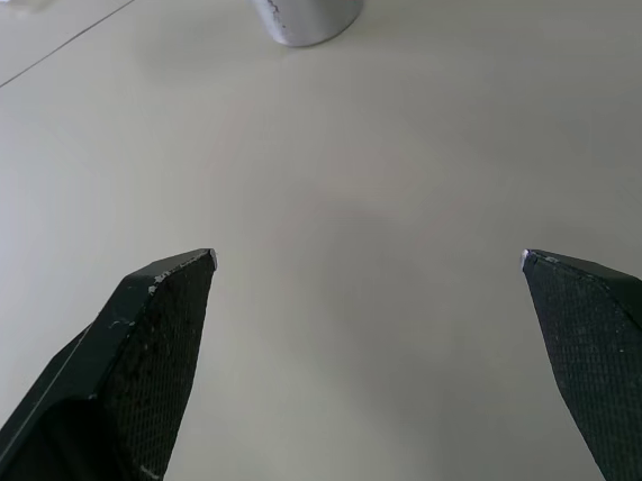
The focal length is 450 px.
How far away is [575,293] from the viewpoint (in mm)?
78

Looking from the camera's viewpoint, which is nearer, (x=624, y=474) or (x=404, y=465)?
(x=624, y=474)

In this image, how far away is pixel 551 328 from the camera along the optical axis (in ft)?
0.288

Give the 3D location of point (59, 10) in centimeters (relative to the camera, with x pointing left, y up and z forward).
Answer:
(17.2, 15.2, 28.7)

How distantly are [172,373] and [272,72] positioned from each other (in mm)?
163

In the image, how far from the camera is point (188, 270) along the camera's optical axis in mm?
85

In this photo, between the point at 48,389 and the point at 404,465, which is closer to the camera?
the point at 48,389

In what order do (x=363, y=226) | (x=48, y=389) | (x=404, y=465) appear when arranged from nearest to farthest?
1. (x=48, y=389)
2. (x=404, y=465)
3. (x=363, y=226)

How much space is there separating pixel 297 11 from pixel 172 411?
17.9 centimetres

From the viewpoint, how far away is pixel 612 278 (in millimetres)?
73

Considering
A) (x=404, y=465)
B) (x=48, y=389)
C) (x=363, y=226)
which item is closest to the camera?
(x=48, y=389)

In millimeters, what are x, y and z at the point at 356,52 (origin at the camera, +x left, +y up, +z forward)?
(-16, 85, 196)

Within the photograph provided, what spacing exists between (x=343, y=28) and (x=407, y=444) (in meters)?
0.180

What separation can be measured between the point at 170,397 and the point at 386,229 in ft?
0.264

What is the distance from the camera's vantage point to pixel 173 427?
3.00 inches

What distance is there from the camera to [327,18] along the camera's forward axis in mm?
198

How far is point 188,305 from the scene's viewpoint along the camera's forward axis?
0.085 m

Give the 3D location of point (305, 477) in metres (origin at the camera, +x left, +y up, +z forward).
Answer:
(0.003, -0.052, 0.097)

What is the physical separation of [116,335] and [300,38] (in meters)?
0.178

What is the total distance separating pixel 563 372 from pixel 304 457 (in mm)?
57

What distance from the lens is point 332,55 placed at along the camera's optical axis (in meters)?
0.199

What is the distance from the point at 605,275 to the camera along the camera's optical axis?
74 mm
